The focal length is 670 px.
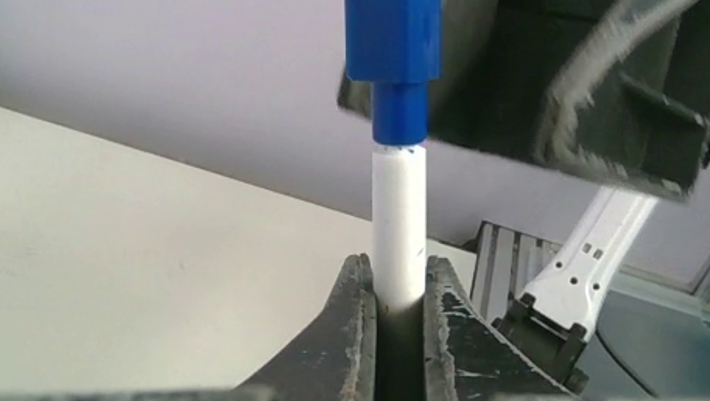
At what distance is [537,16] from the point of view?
8.53 inches

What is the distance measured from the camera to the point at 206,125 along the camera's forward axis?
901mm

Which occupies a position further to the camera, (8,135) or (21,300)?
(8,135)

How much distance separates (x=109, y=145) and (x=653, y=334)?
709 millimetres

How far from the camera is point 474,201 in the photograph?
862 millimetres

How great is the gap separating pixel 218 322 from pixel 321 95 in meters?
0.31

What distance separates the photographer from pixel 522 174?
82.6 cm

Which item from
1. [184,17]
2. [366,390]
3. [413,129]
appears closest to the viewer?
[366,390]

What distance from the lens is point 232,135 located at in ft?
2.95

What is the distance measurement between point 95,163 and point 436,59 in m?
0.81

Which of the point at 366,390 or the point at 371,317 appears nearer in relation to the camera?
the point at 366,390

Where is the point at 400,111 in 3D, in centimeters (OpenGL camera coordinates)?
(0.7, 1.4, -10.2)

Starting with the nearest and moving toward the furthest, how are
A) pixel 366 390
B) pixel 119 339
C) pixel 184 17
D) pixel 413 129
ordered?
pixel 366 390 → pixel 413 129 → pixel 119 339 → pixel 184 17

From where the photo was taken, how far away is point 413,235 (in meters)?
0.11

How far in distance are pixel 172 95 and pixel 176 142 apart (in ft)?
0.23

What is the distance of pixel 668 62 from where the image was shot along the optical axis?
0.19 metres

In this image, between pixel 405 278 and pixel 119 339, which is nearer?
pixel 405 278

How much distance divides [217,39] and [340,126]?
0.600 feet

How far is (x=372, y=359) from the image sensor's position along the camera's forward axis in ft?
0.29

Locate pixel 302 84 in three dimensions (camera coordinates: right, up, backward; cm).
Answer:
(-6.3, 14.4, -83.5)

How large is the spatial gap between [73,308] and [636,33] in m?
0.62

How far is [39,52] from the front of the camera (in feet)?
2.96

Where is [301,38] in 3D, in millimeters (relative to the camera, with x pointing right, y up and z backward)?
(-62, 194, -801)
